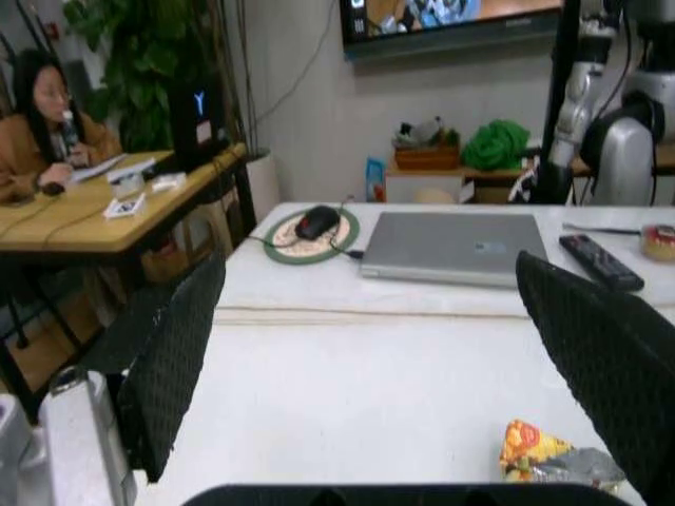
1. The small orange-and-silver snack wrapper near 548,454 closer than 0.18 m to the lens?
no
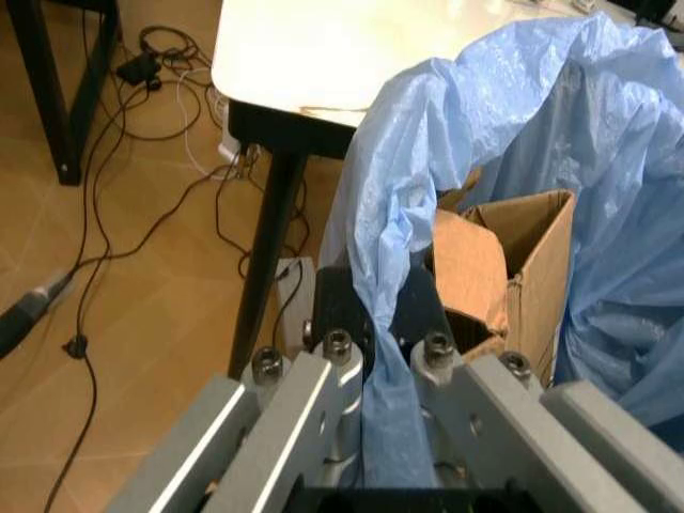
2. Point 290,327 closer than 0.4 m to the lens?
no
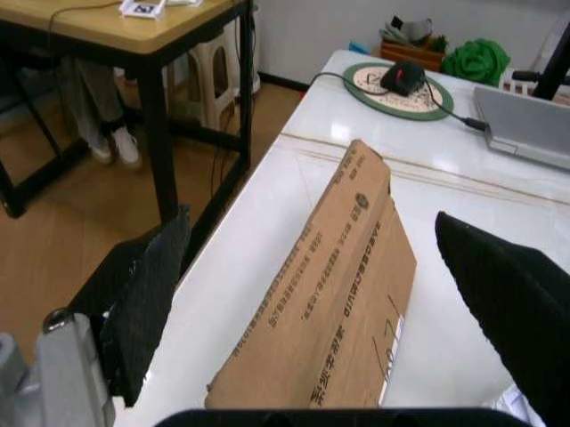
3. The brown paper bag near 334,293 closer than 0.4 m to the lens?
yes
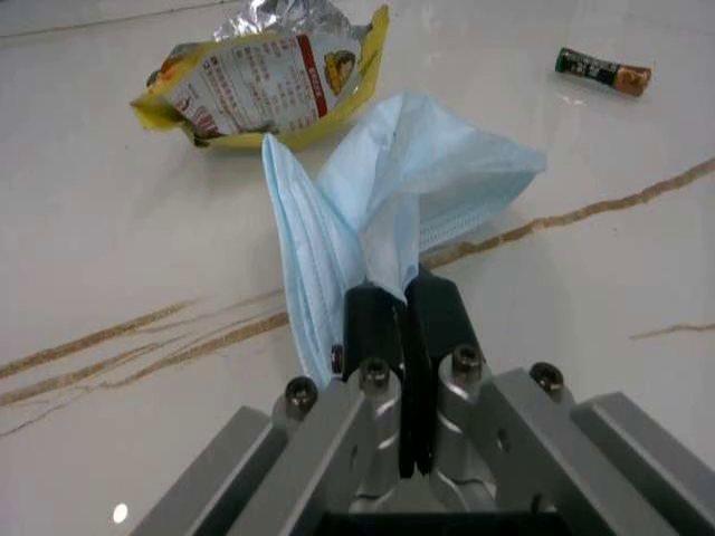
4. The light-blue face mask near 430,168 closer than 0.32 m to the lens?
yes
